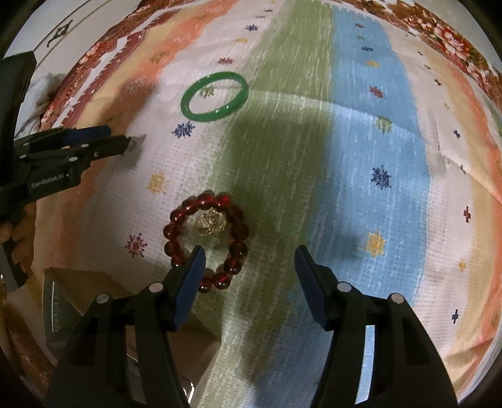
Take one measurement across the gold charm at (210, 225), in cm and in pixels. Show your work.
Real size ≈ 1.7 cm
Edges: (207, 211), (213, 233)
Apparent size = √((213 − 207)² + (233 − 211)²) = 23 px
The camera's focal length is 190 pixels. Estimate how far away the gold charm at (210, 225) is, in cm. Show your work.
Depth = focal length × real size ÷ apparent size = 190 × 1.7 ÷ 23 = 14.0 cm
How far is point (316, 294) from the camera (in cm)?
7.8
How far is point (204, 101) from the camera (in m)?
0.179
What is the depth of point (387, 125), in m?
0.149
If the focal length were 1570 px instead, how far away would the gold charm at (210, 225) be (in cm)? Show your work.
Depth = focal length × real size ÷ apparent size = 1570 × 1.7 ÷ 23 = 116.0 cm
